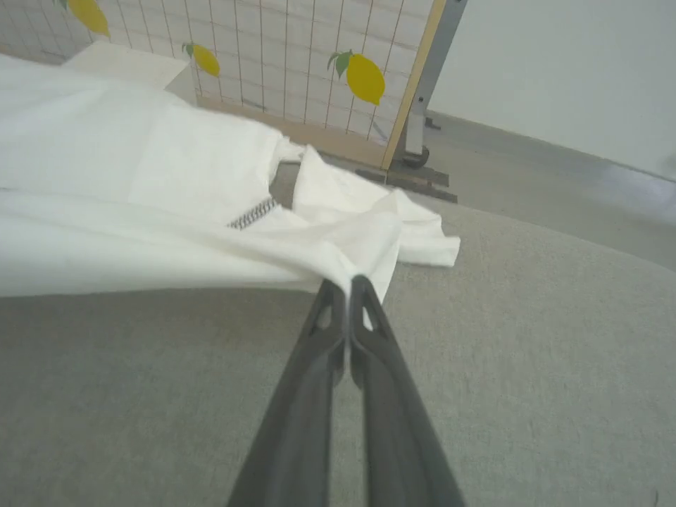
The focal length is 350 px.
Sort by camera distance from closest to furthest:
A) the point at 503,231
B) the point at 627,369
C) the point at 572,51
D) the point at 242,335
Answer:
1. the point at 242,335
2. the point at 627,369
3. the point at 503,231
4. the point at 572,51

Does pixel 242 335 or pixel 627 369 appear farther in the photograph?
pixel 627 369

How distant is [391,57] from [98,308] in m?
0.630

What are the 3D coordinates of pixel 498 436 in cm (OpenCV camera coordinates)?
(8.4, 9.6, 18.0)

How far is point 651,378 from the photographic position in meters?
0.220

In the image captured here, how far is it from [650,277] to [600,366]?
4.96 inches

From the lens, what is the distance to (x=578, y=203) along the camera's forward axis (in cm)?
86.0

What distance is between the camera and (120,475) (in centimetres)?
14.2

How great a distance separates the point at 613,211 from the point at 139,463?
1.079 meters

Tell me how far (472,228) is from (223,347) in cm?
20.2

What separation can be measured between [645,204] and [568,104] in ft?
1.248

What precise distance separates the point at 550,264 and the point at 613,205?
2.723 feet

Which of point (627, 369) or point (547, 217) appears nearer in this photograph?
point (627, 369)

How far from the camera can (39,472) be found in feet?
0.450

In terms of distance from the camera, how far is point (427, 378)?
19.0 cm

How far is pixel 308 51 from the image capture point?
2.134 ft

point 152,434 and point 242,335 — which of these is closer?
point 152,434

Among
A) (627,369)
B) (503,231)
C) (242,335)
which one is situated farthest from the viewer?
(503,231)

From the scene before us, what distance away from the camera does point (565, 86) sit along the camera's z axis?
74.4 centimetres

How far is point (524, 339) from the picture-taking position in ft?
0.715

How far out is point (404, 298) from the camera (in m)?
0.218

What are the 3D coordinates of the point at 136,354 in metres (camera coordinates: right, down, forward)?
(-0.100, 0.050, 0.169)

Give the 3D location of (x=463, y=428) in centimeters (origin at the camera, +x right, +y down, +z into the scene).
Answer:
(6.5, 9.1, 17.9)
